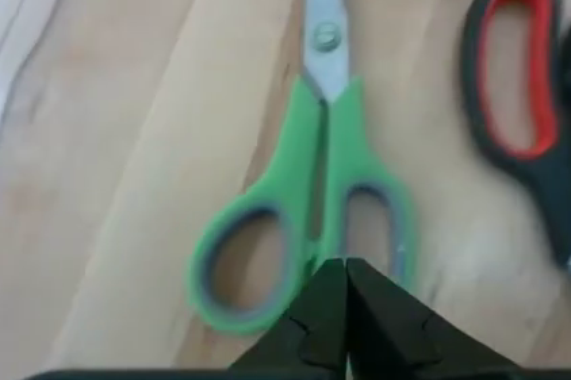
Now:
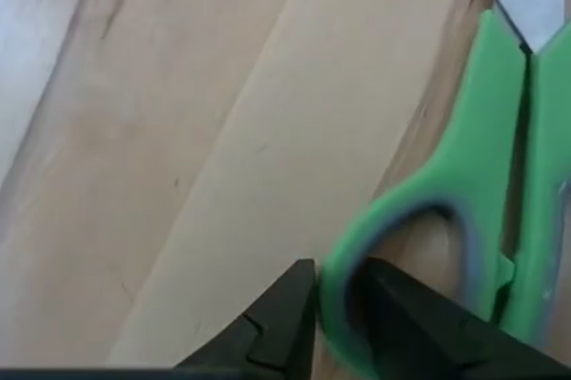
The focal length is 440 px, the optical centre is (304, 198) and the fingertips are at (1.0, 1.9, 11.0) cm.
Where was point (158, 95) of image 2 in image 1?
[68, 166]
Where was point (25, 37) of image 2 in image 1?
out of view
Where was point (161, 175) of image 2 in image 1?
[76, 222]
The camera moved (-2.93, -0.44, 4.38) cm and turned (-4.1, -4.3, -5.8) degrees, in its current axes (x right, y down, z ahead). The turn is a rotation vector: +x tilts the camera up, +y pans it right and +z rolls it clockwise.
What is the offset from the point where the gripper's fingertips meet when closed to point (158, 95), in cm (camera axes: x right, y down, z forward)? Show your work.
Match in image 1: (68, 166)
Lens distortion: small
Corrected for the turn = (68, 166) rotated by (4.1, 4.3, 5.8) degrees = (113, 114)
Parallax in x = 113 - 158 = -45 px
Pixels from centre = 113 - 304 = -191 px
Depth = (focal length · move right - pixels from centre · move ahead) / parallax = (440 · (-2.93) - (-191) · 4.38) / (-45) = (-1289.2 - (-836.58)) / (-45) = -452.62 / (-45) = 10.1 cm
Right of the camera = (x - centre x) · depth / focal length = (158 - 304) · 10.1 / 440 = -3.4 cm
Down from the camera = (y - centre y) · depth / focal length = (95 - 198) · 10.1 / 440 = -2.4 cm
Offset = (right, down, depth) - fingertips = (-3.4, -2.4, 10.1) - (1.0, 1.9, 11.0) = (-4.4, -4.3, -0.9) cm
Between the fingers? no
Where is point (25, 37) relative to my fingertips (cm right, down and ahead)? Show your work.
Match in image 1: out of view, so can't triangulate
Estimated depth ≈ 10.8 cm
Right of the camera ≈ -7.0 cm
Down from the camera ≈ -4.0 cm
Offset = (right, down, depth) - fingertips = (-7.0, -4.0, 10.8) - (1.0, 1.9, 11.0) = (-8.0, -5.9, -0.2) cm
Between the fingers? no
